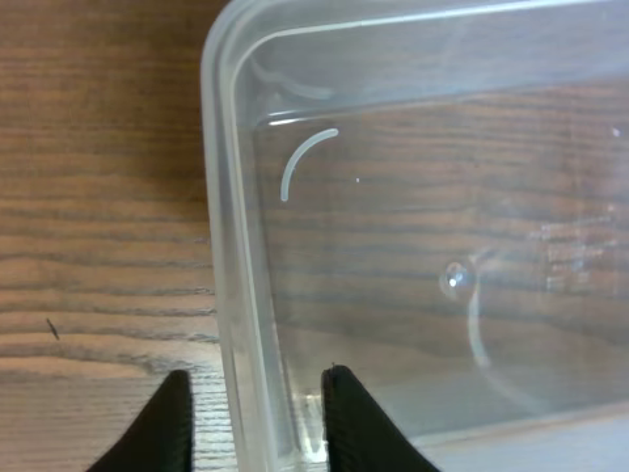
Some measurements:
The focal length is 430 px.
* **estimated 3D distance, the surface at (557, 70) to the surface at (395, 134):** 3 inches
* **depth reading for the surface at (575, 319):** 9 inches
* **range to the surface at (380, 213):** 8 inches
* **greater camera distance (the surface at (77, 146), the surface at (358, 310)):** the surface at (358, 310)
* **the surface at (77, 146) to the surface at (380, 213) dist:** 5 inches
